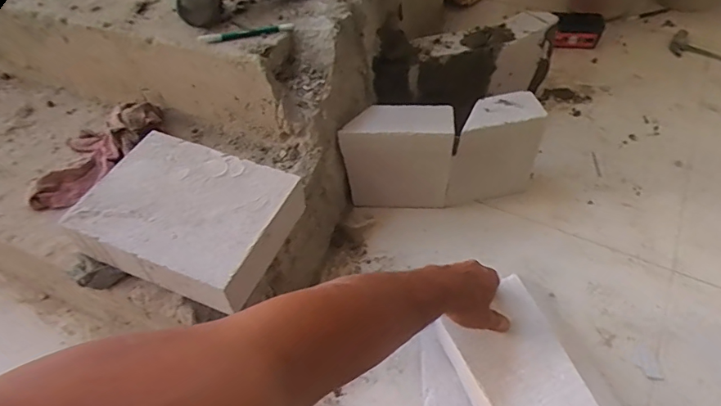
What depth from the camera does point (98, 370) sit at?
23.9 cm

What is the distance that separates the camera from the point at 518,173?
2.899 feet

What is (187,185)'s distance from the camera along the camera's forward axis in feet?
2.17

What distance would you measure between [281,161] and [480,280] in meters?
0.41

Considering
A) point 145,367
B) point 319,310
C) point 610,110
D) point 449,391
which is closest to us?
point 145,367

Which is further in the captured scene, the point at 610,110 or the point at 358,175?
the point at 610,110

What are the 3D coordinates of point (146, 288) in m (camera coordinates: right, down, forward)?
(-0.296, 0.119, 0.645)

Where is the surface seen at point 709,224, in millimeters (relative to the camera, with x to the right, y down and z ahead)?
(641, 40, 857)

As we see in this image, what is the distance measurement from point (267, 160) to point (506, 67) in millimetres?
527

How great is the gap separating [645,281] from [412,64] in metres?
0.58

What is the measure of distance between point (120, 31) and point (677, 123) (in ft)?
3.73

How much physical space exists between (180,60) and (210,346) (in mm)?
702

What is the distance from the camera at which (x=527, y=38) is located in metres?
0.94

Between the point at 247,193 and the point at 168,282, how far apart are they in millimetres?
157

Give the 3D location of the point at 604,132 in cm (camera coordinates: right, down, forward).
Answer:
(53.8, -15.6, 103.0)

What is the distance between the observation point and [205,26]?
781mm

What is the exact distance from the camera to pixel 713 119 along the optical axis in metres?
1.02

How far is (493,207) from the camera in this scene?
917 mm

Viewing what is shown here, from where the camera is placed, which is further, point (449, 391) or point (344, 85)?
point (344, 85)

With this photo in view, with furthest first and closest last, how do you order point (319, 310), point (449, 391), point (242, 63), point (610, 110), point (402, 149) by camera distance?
1. point (610, 110)
2. point (402, 149)
3. point (242, 63)
4. point (449, 391)
5. point (319, 310)

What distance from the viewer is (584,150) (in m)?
0.99

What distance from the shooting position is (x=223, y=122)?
33.33 inches

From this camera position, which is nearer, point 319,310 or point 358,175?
point 319,310
